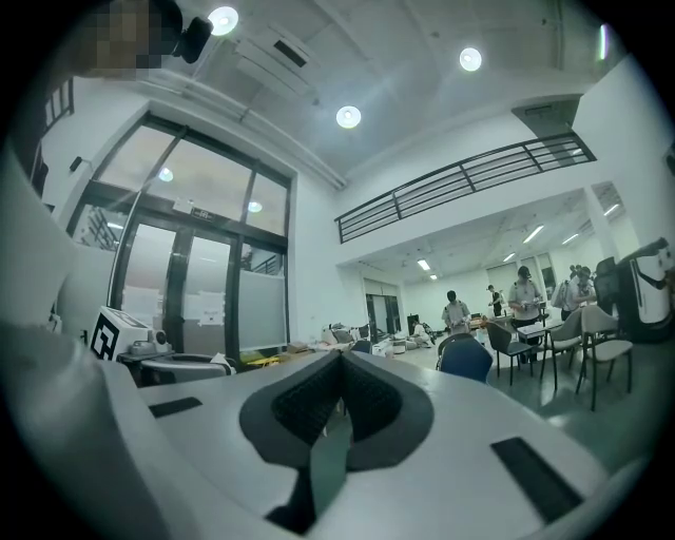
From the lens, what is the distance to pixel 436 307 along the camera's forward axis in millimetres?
7436

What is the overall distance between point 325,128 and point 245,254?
387.1 centimetres

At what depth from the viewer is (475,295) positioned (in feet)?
20.923

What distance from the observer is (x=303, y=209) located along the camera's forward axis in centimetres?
383.9

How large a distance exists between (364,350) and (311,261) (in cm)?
225.0

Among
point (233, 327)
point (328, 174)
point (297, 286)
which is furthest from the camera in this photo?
point (328, 174)

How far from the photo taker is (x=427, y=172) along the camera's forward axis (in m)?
3.275

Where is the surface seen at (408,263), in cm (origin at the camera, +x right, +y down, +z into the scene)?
(258.8, -24.2, 542.1)

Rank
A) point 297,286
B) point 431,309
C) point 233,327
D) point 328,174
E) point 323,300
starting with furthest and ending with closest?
1. point 431,309
2. point 328,174
3. point 323,300
4. point 297,286
5. point 233,327

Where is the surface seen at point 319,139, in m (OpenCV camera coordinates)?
(-0.494, -3.677, 3.744)

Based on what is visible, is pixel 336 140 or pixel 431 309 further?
pixel 431 309

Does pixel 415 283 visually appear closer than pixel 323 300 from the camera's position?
No

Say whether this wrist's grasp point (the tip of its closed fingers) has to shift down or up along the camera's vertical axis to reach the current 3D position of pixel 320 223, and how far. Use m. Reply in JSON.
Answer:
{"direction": "up", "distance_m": 1.324}

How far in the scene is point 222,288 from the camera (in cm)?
235.7

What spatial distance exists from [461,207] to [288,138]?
172.38 inches

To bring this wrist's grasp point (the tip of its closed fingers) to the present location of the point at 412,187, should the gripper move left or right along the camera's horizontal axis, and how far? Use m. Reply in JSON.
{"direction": "right", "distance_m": 1.899}

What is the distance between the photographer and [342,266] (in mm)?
4414

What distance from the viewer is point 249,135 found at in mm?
2974

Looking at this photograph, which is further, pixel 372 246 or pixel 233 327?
pixel 372 246

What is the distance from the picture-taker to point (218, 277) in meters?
2.352

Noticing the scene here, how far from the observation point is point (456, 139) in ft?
9.351

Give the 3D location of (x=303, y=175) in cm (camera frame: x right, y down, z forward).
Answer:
(-96.2, -272.4, 415.1)

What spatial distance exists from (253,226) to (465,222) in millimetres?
4281

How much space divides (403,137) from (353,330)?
5242 mm

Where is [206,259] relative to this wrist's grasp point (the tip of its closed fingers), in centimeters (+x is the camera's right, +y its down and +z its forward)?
(-218.9, -22.0, 213.5)

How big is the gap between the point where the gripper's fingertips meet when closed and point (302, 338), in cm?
318.7

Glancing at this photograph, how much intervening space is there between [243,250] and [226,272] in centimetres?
56.8
